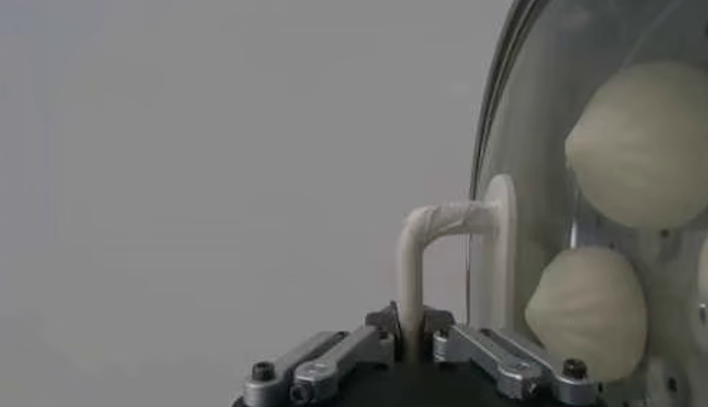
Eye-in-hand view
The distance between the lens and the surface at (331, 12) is 0.534 meters.
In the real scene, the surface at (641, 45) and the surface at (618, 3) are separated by 0.026 meters, point to point.
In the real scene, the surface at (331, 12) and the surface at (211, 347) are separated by 0.388 meters, point to point.
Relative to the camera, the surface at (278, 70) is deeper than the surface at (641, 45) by 0.320 meters.
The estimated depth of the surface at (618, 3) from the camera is 0.196 meters.
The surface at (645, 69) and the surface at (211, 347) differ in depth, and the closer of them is the surface at (645, 69).
